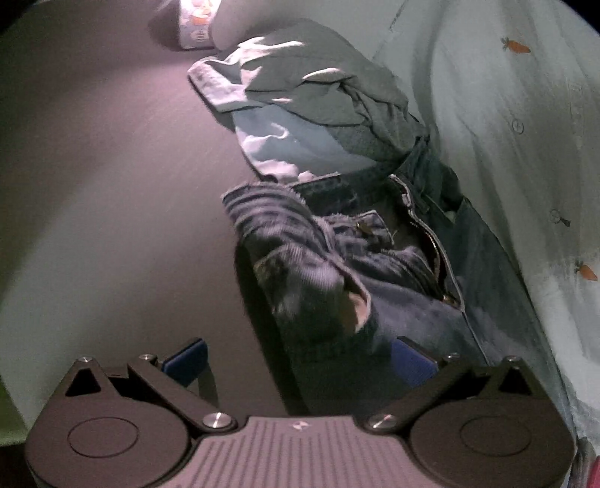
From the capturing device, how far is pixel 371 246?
0.753 ft

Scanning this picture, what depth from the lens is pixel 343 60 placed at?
0.847ft

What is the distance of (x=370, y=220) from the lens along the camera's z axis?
24.3cm

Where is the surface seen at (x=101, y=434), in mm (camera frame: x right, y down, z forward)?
(-47, 39, 45)

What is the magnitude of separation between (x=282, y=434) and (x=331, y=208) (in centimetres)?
21.0

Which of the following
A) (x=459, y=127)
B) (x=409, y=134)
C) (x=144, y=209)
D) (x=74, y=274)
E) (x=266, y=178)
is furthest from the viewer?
(x=459, y=127)

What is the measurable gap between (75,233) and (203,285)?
98 mm

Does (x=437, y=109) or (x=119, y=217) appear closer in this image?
(x=119, y=217)

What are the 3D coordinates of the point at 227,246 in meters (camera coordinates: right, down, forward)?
(-0.052, -0.016, 0.189)

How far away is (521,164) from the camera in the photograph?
1.310ft

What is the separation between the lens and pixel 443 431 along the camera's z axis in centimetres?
5.1

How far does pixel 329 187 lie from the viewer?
0.24 meters

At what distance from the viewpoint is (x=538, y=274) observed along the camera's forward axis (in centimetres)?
44.9

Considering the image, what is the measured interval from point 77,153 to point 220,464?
24.1 centimetres

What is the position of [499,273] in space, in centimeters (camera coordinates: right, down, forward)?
(32.2, 0.5, 37.7)

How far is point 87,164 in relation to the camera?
0.16 metres

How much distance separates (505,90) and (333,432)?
24.53 inches

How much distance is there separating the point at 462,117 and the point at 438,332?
1.509 feet

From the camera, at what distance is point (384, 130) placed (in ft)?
0.90

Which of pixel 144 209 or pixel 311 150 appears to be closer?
pixel 144 209

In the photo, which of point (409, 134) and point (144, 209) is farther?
point (409, 134)

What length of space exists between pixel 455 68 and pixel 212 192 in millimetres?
537

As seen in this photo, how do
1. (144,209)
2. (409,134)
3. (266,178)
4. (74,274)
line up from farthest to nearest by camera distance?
1. (409,134)
2. (266,178)
3. (144,209)
4. (74,274)
